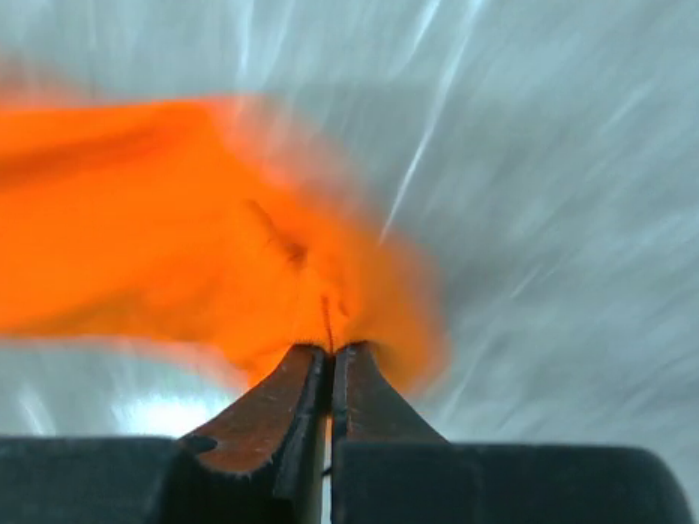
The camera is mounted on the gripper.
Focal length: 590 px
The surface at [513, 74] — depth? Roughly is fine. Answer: 13in.
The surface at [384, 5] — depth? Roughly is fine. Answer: 14in.
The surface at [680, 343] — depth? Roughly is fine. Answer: 13in.
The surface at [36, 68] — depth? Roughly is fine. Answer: 14in.
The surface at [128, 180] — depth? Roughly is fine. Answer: 13in.
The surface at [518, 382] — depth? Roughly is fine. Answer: 13in.
